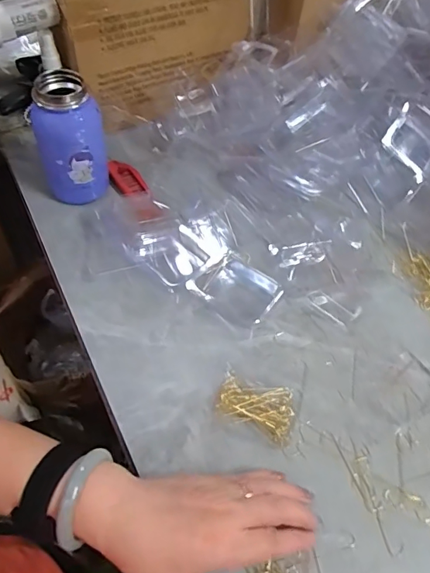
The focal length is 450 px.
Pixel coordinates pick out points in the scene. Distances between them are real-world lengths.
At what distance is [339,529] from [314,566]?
0.036 meters

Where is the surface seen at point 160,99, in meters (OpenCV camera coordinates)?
(-0.078, -0.270, 0.636)

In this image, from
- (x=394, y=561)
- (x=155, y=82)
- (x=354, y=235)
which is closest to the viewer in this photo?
(x=394, y=561)

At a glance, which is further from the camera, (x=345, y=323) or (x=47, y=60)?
(x=47, y=60)

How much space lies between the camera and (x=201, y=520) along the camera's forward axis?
0.325 meters

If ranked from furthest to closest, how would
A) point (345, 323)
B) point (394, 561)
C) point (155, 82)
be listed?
1. point (155, 82)
2. point (345, 323)
3. point (394, 561)

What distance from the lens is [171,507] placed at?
329mm

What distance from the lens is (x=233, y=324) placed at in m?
0.477

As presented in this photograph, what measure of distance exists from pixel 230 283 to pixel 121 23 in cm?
34.4

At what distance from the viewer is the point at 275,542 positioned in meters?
0.332

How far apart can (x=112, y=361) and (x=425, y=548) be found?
1.012 ft

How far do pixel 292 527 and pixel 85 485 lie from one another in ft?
0.515

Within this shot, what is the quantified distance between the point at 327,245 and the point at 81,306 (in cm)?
28.7

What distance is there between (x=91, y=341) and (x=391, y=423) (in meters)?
0.300

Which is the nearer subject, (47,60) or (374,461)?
(374,461)

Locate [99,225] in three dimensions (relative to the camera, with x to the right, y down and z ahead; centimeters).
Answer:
(-13.8, -7.3, 53.3)

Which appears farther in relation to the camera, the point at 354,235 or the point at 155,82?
the point at 155,82

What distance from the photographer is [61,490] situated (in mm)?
327

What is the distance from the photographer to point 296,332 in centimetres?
47.5

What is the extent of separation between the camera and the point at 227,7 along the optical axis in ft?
1.968

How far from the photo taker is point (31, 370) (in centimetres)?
79.3

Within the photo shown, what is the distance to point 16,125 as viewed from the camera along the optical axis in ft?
2.090

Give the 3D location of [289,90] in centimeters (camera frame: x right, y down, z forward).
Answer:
(10.1, -26.5, 59.7)
